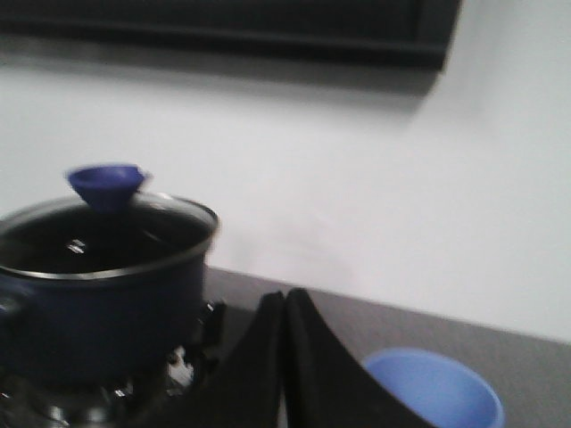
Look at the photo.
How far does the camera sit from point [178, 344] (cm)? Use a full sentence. Point [178, 344] appears at a camera distance of 33.6cm.
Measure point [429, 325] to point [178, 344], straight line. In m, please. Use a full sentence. The real-world distance between point [429, 325] and point [178, 344] is approximately 0.320m.
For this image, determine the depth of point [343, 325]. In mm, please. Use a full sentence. From where the picture was taken, point [343, 325] is about 516mm away.
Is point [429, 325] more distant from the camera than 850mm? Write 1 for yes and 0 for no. 0
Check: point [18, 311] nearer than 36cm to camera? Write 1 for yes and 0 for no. 1
